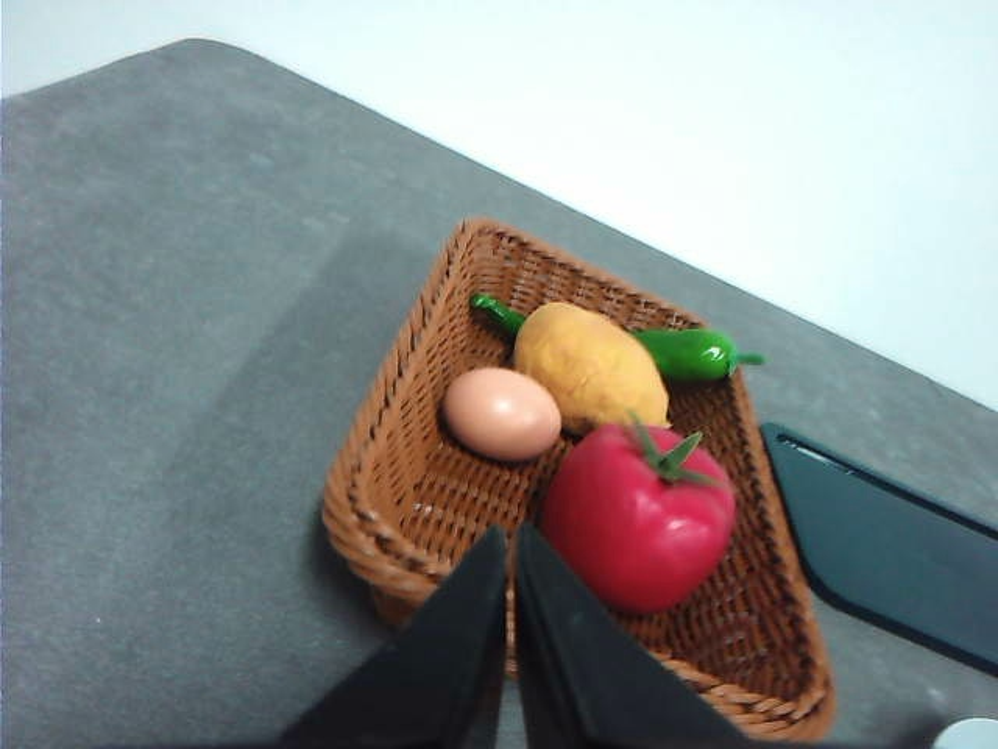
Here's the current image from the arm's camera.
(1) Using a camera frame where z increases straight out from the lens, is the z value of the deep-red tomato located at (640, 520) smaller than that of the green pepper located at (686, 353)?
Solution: yes
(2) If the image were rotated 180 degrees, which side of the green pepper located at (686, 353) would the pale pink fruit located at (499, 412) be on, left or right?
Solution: right
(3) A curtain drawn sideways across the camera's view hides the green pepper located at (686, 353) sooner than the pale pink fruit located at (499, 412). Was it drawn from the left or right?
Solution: right
